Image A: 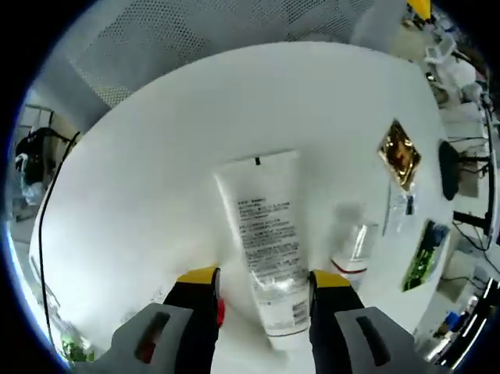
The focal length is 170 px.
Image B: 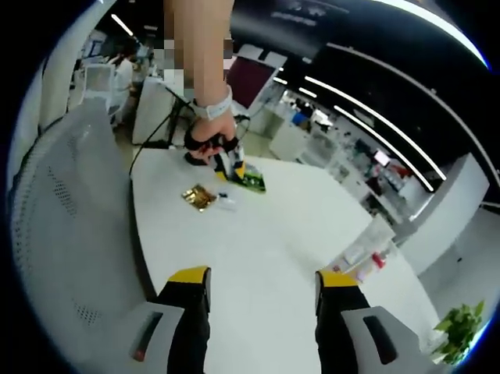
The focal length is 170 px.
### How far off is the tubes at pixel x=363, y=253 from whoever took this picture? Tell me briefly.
It's about 27.6 cm away.

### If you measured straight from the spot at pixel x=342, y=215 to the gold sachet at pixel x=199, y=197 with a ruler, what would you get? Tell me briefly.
Approximately 61.2 cm.

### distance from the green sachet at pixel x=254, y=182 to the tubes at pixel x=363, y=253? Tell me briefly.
35.8 cm or so.

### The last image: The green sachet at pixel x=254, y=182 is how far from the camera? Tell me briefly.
About 50.1 cm from the camera.

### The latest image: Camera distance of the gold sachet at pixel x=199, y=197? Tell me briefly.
Depth: 34.6 cm.

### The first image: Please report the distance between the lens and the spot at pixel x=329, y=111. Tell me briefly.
11.9 cm, roughly.

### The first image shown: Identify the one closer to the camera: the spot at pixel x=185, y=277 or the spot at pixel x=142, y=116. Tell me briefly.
The spot at pixel x=185, y=277 is nearer the lens.

